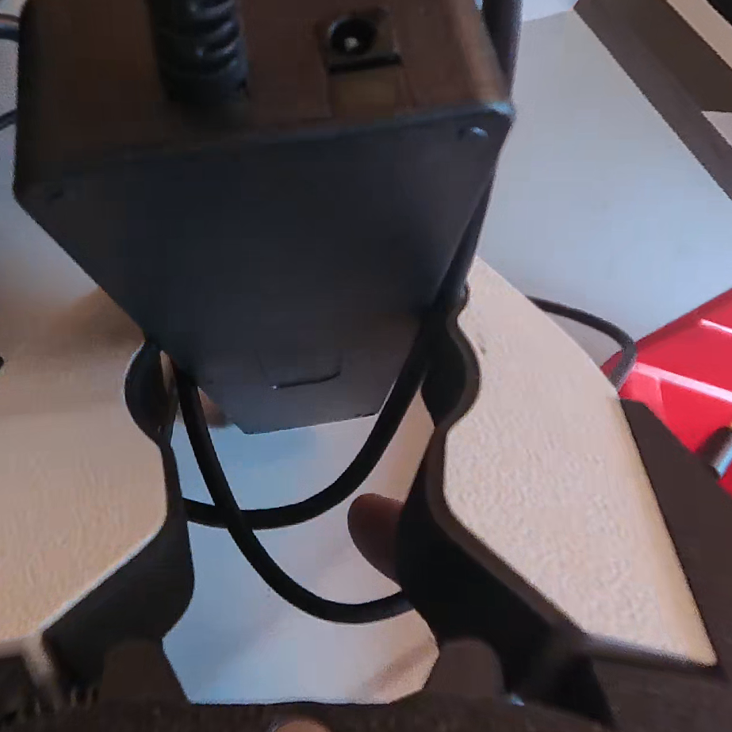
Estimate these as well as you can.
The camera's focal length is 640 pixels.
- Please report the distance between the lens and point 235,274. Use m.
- 0.076 meters.
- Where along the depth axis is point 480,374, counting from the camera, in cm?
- About 9.8 centimeters.
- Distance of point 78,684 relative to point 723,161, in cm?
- Estimated: 50.6 centimeters.
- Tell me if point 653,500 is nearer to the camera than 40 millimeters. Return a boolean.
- False
